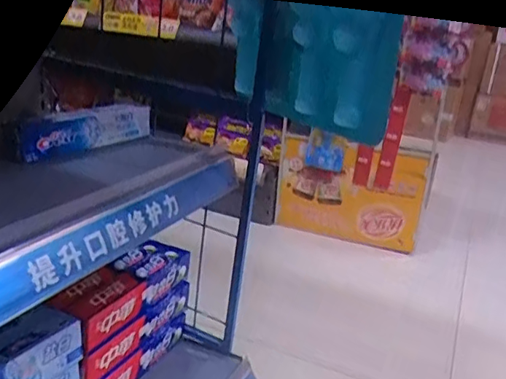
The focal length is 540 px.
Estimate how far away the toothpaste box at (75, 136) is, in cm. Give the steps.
Opposite edges: (17, 144), (150, 114)
True size ~ 16.0 cm
Size in the image = sqrt((150 - 17)**2 + (144 - 114)**2) = 136 px
Distance from the camera = focal length * true size / size in the image = 540 * 16.0 / 136 = 63.5 cm
